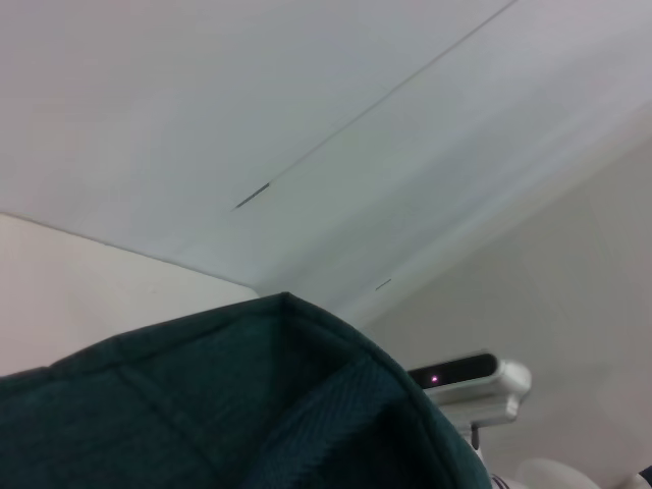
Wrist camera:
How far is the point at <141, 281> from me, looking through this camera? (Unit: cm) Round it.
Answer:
Around 60 cm
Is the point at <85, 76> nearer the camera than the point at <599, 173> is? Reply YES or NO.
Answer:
YES
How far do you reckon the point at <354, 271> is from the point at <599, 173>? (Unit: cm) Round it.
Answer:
Around 75 cm
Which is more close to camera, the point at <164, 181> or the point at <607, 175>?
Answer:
The point at <164, 181>
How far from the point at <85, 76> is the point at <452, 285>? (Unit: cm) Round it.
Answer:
Around 126 cm
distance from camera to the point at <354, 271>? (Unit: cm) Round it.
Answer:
Around 112 cm
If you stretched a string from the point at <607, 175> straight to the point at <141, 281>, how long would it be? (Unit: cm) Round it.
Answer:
Around 125 cm
